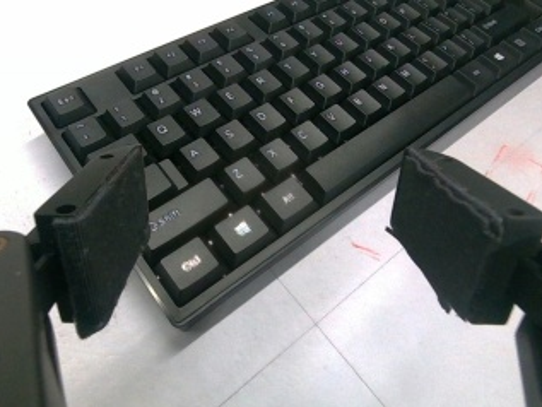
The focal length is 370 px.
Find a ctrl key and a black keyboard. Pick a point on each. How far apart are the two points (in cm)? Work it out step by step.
Ctrl key: at (188, 269), depth ≈ 13.4 cm
Black keyboard: at (274, 108), depth ≈ 18.2 cm
Difference across the image ≈ 7.8 cm
Depth difference = 18.2 - 13.4 = 4.8 cm
Total distance = sqrt(difference across the image^2 + depth difference^2) = sqrt(7.8^2 + 4.8^2) = 9.2 cm
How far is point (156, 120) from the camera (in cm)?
17.1
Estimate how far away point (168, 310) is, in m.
0.13
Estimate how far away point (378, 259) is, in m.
0.16
